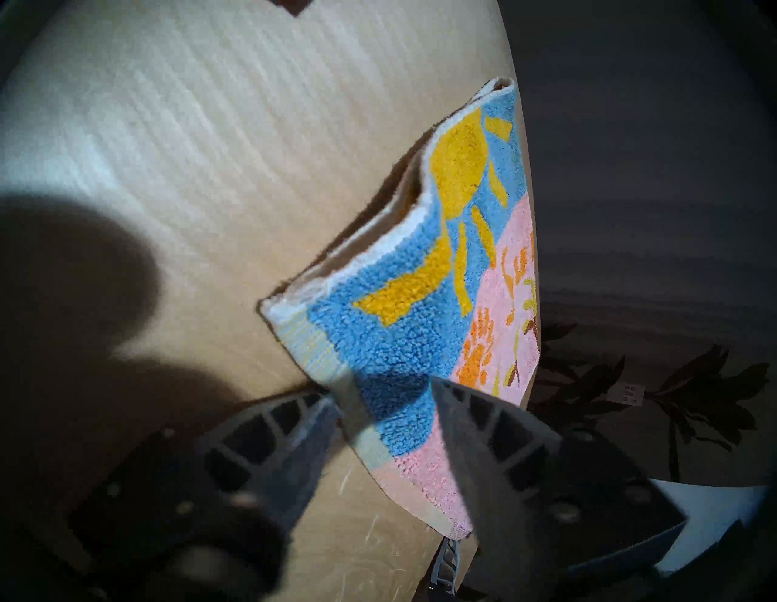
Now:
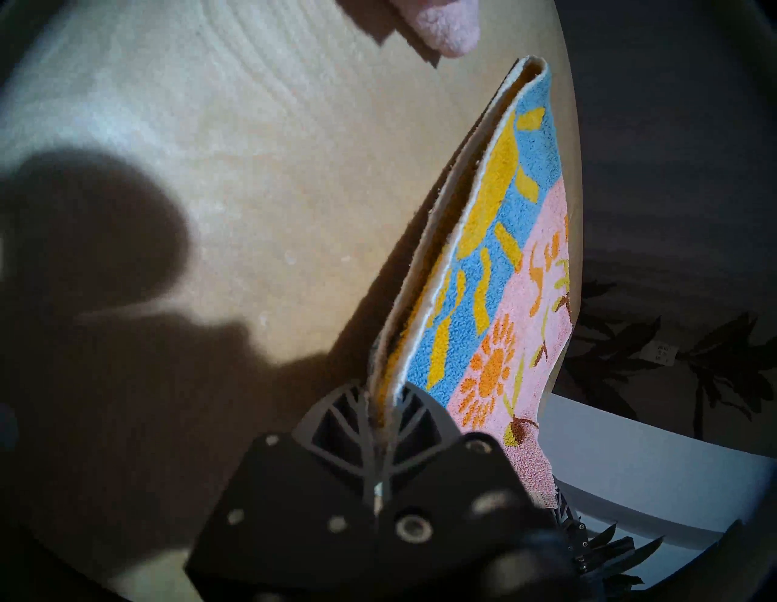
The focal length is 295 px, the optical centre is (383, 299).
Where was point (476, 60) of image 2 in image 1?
[379, 24]
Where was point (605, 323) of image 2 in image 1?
[569, 366]
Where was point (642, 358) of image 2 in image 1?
[609, 400]
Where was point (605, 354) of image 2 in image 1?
[570, 397]
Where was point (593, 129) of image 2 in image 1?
[551, 170]
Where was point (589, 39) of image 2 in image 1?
[549, 76]
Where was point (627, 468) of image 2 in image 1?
hidden
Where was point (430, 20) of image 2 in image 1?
out of view
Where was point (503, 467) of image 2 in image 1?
on the gripper
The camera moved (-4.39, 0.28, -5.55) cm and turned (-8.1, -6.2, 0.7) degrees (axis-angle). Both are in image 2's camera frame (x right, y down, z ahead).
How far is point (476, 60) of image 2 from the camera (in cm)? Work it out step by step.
In image 1: (379, 24)
Lens distortion: too large to triangulate
Depth ≈ 14.5 cm
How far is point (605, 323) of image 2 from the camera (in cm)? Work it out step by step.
In image 1: (569, 366)
Lens distortion: too large to triangulate
Depth ≈ 101.0 cm
